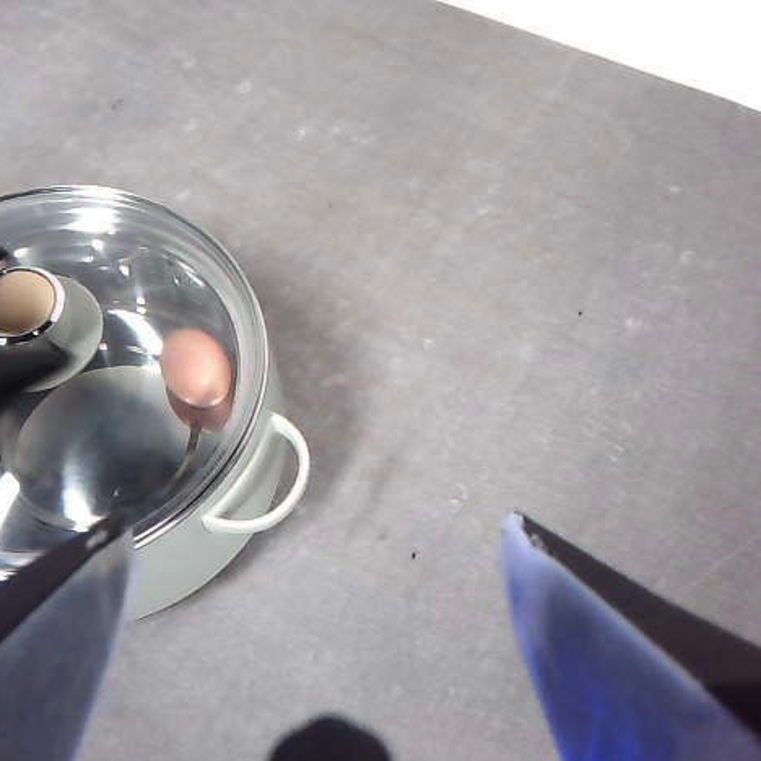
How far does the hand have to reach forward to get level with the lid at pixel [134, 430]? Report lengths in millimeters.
In the pointing direction, the distance still to close between the jaws and the lid at pixel [134, 430] is 353 millimeters.
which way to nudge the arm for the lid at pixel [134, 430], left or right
To bring the tool in line with the lid at pixel [134, 430], nudge it left.
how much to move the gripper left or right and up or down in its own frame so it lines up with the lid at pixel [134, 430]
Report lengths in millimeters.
In gripper coordinates, pointing the fingers straight at the lid at pixel [134, 430] calls for a shift of 128 millimeters left and 141 millimeters down.
